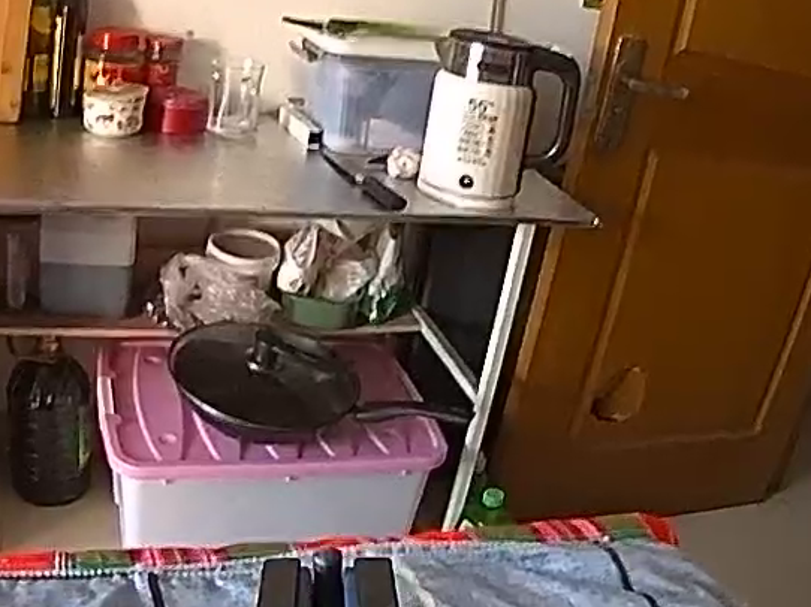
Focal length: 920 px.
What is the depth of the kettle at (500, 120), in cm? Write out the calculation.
Actual size ≈ 24.5 cm
Opposite edges: (489, 207), (512, 37)
Size in pixels = √((512 − 489)² + (207 − 37)²) = 172 px
Distance = focal length × actual size ÷ size in pixels = 920 × 24.5 ÷ 172 = 131.0 cm
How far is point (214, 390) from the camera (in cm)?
138.3
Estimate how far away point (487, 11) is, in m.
1.631
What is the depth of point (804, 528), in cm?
196.0
